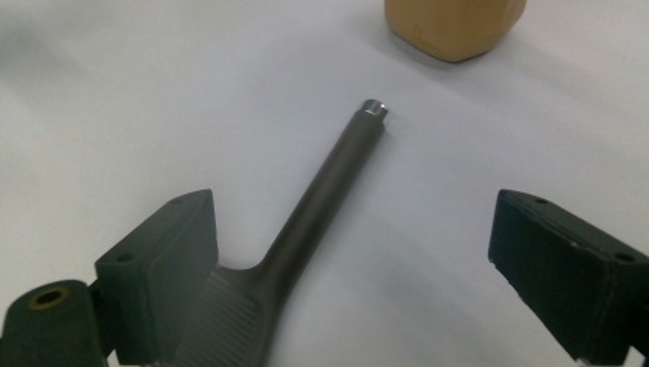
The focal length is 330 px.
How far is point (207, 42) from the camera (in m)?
0.238
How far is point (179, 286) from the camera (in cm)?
7.4
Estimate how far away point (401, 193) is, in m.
0.169
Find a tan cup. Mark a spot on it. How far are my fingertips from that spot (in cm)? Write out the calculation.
Where the fingertips would meet: pixel (350, 208), depth ≈ 11.2 cm
Tan cup: pixel (455, 25), depth ≈ 18.0 cm
Ahead = object depth − fingertip depth = 18.0 − 11.2 = 6.8 cm
Right of the fingertips ≈ 6.3 cm
Down from the fingertips ≈ -9.5 cm
Total distance = √(ahead² + right² + down²) = √(6.8² + 6.3² + (-9.5)²) = 13.3 cm
